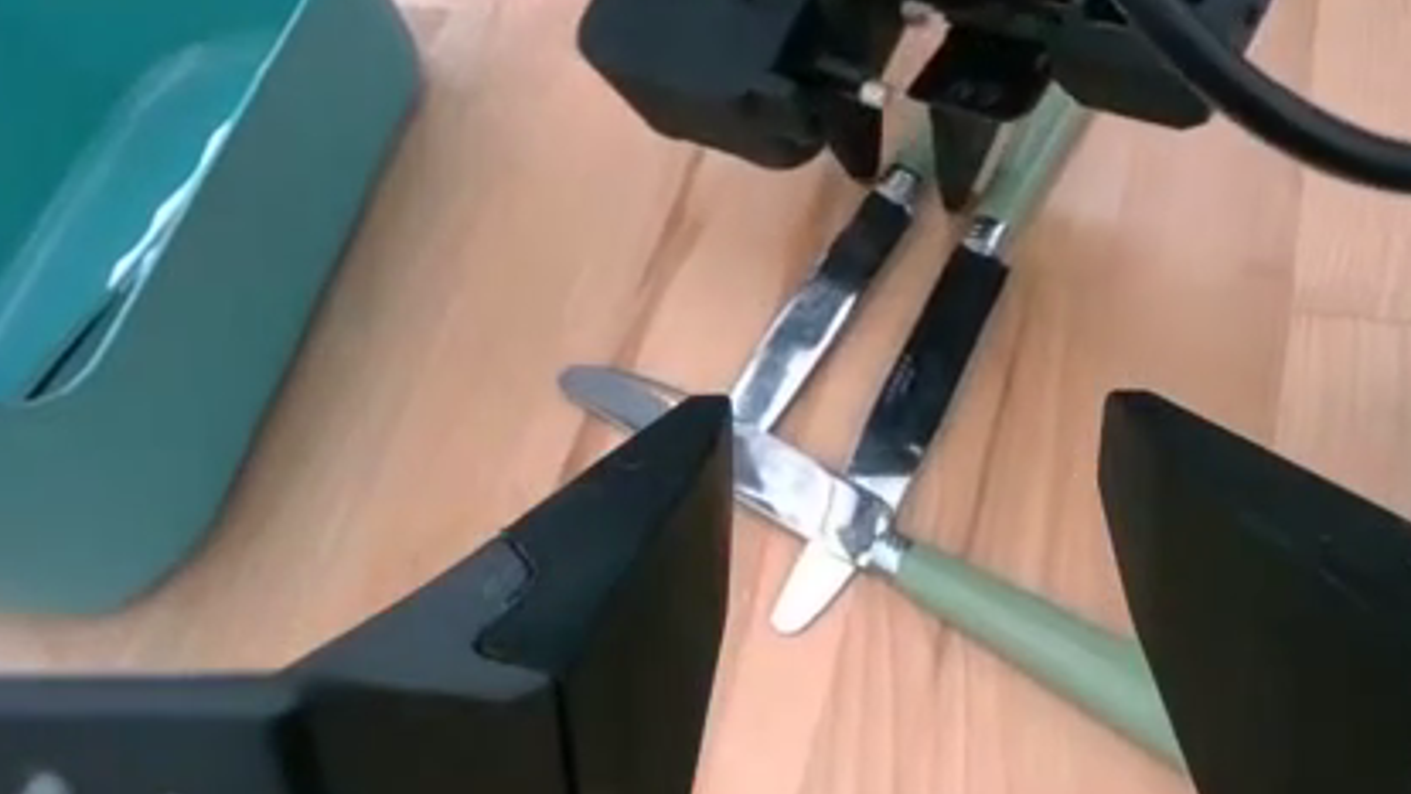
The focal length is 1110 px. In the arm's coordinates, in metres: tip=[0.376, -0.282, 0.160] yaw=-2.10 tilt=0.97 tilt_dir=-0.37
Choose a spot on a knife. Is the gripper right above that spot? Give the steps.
Knife: pixel (1078, 655)
Going straight down, the gripper lands at: (1023, 768)
Gap right in the picture ≈ 0.016 m
Gap up in the picture ≈ 0.023 m
Picture right, in the arm's axes = (cos(yaw), sin(yaw)) = (cos(-2.10), sin(-2.10)) = (-0.505, -0.863)
Picture up, in the arm's axes = (-sin(yaw), cos(yaw)) = (0.863, -0.505)
Move = gap right × picture right + gap up × picture up = 0.016 × (-0.505, -0.863) + 0.023 × (0.863, -0.505) = (0.012, -0.025) m
Target = tip + move = (0.376, -0.282) + (0.012, -0.025) = (0.388, -0.307) m
Distance to move = √(0.012² + (-0.025)²) = 0.028 m
Lined up (within 0.02 m)? 0.028 ≥ 0.02, so no
